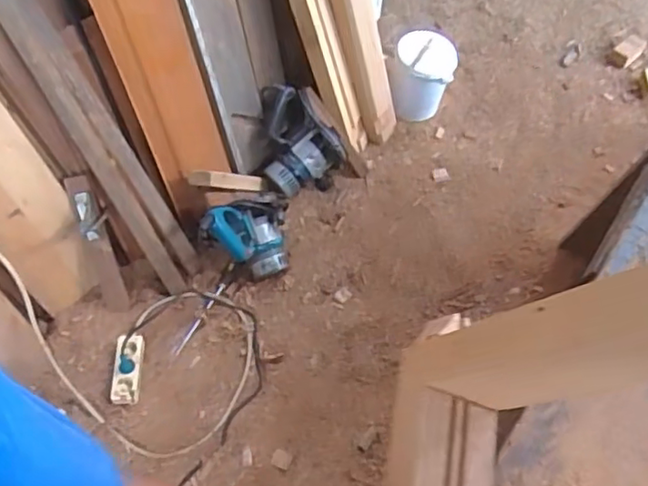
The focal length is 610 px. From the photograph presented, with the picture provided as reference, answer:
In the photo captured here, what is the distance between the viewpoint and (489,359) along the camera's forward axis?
60.1cm

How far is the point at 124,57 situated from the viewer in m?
1.33

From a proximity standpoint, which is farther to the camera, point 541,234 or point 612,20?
point 612,20

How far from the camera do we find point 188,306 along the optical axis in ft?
4.97

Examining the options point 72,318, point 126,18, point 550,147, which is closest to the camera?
point 126,18

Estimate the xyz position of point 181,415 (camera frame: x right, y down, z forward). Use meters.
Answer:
(-0.324, 0.393, 1.388)

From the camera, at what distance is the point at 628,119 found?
6.376ft

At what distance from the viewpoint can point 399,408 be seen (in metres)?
0.69

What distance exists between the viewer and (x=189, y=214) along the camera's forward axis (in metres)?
1.56

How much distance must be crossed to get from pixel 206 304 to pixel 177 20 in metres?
0.67

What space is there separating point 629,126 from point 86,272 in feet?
5.43

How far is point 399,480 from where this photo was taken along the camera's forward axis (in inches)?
25.91

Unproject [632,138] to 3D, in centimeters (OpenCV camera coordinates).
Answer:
(95.1, -32.1, 187.8)

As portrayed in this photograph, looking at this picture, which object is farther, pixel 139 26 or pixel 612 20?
pixel 612 20

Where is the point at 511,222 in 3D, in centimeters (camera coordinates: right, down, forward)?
(51.5, -5.6, 167.1)

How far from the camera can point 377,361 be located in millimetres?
1501

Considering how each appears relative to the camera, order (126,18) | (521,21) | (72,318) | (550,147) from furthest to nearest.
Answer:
(521,21), (550,147), (72,318), (126,18)

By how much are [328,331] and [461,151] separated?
0.74m

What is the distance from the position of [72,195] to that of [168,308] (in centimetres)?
35.0

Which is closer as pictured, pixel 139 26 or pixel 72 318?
pixel 139 26

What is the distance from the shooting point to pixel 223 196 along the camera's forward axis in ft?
4.88

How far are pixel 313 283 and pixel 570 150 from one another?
91.6 centimetres

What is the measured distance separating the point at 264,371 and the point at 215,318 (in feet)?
0.58
